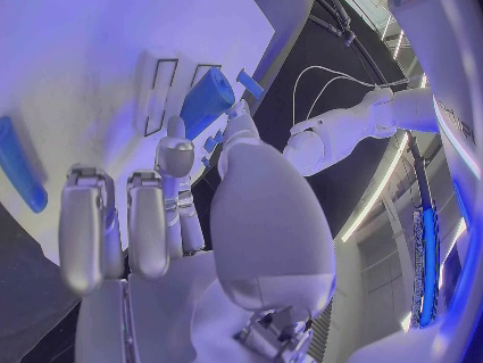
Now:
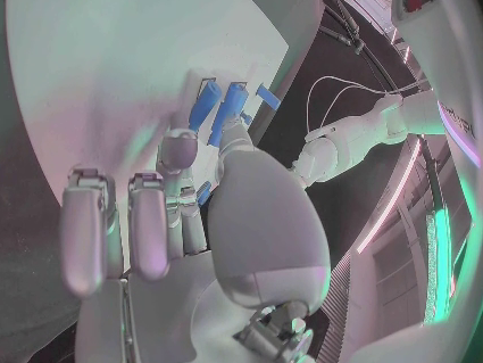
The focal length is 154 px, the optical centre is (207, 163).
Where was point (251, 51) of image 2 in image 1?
[229, 31]
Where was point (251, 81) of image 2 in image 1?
[229, 65]
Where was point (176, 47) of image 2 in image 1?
[124, 23]
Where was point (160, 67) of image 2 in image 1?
[104, 50]
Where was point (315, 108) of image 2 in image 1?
[301, 99]
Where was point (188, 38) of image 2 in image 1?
[139, 12]
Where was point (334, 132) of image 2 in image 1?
[321, 125]
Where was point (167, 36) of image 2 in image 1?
[110, 12]
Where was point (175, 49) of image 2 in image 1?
[123, 26]
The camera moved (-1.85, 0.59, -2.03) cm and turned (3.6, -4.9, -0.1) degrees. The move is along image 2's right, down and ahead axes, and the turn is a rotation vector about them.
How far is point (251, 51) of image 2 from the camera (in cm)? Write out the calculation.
In image 1: (229, 31)
Lens distortion: too large to triangulate
Depth ≈ 16.9 cm
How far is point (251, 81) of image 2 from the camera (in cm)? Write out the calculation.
In image 1: (229, 65)
Lens distortion: too large to triangulate
Depth ≈ 21.7 cm
